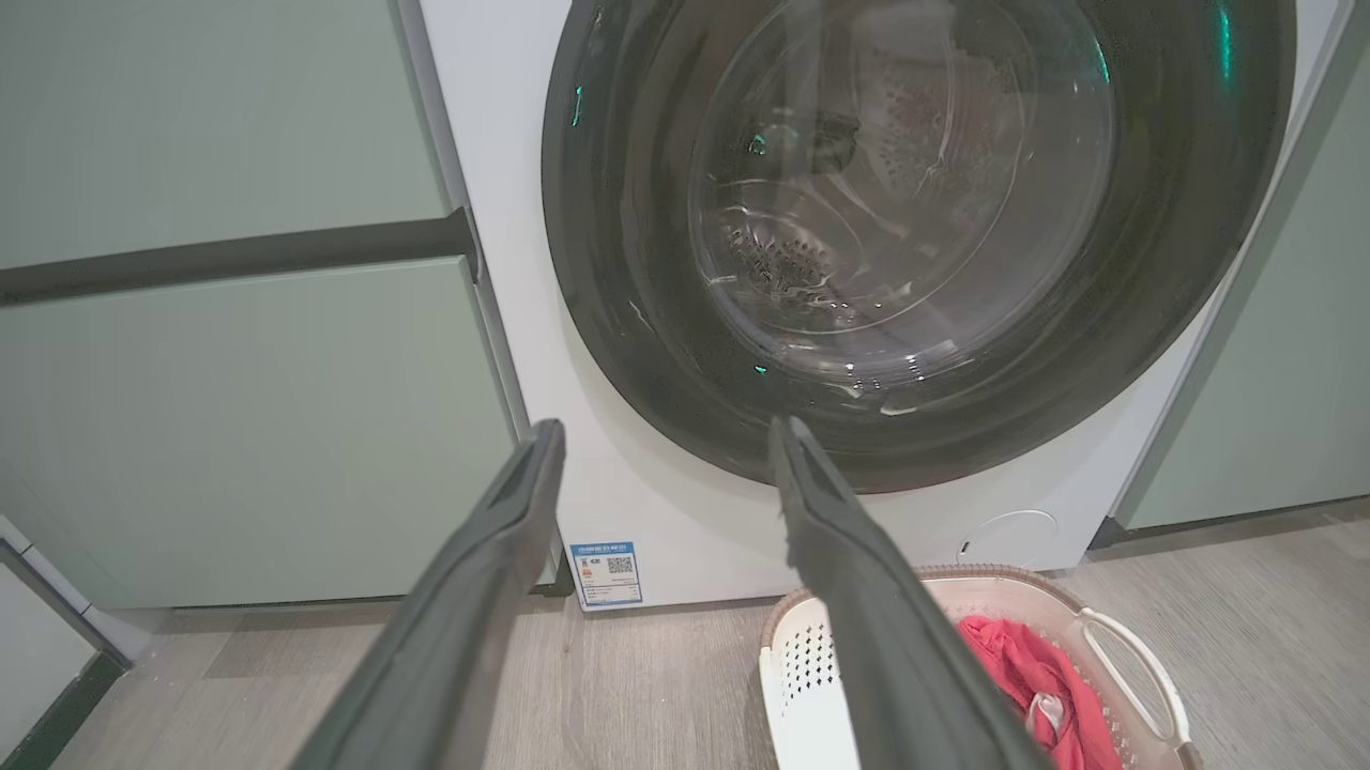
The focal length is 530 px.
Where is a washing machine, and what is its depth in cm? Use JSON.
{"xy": [872, 217], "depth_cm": 41.9}
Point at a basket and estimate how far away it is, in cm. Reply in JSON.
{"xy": [996, 591], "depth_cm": 50.5}
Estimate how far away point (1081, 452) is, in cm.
52.2
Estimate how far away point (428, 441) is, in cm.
48.9
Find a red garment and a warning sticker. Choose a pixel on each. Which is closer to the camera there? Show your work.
Red garment: pixel (1024, 661), depth ≈ 47.6 cm
Warning sticker: pixel (606, 559), depth ≈ 59.0 cm
Compare the depths: 47.6 < 59.0
Answer: red garment
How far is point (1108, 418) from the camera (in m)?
0.499
